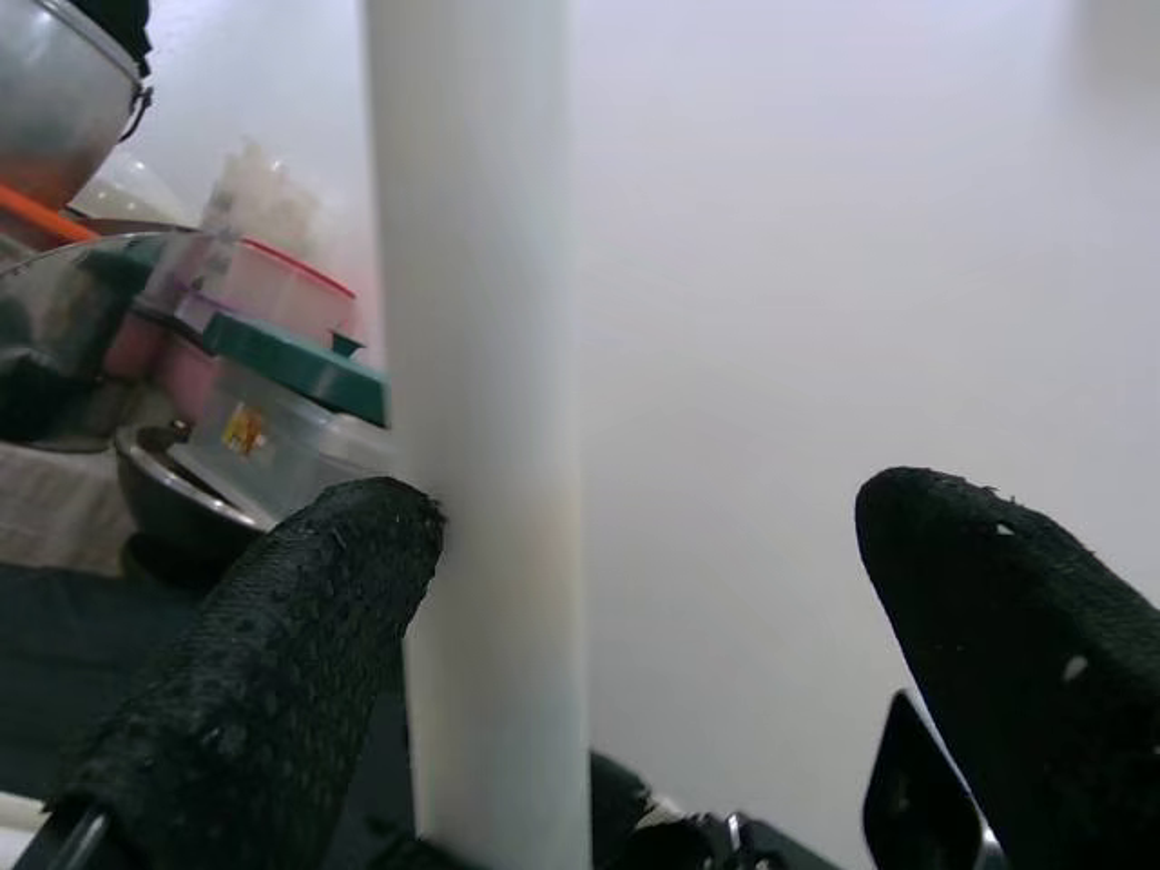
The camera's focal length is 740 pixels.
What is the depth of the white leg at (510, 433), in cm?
10.9
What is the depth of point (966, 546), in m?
0.079
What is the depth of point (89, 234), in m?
0.943
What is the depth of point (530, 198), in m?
0.096
